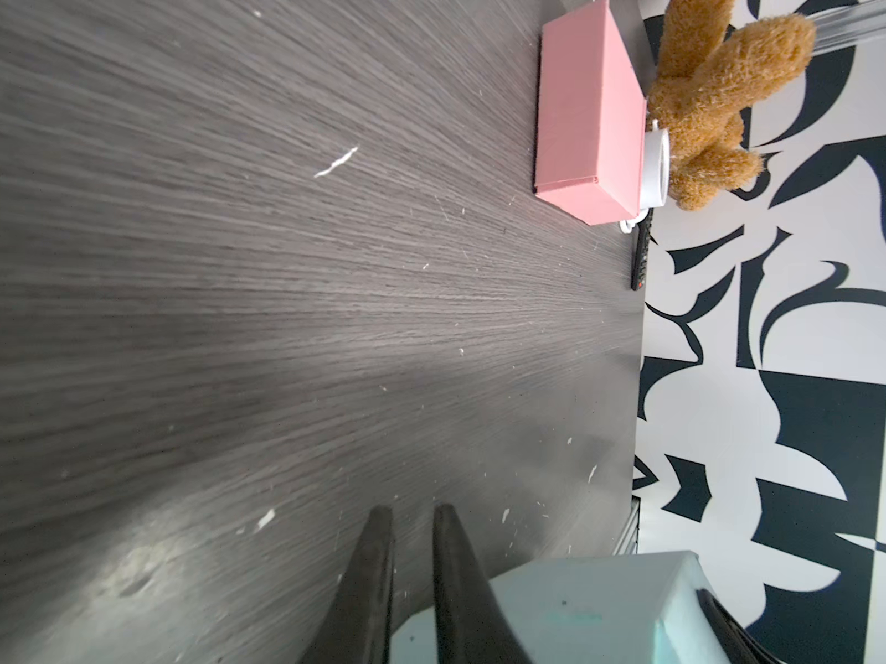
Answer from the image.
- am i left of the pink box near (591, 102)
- Yes
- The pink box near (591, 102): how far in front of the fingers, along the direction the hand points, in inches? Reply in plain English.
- In the pointing direction, the distance still to close between the jaws and the pink box near (591, 102) is 8.2 inches.
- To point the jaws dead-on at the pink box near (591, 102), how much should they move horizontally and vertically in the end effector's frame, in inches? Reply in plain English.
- To line the gripper up with the pink box near (591, 102) in its own frame, it should move 4.6 inches to the right and 3.8 inches up.
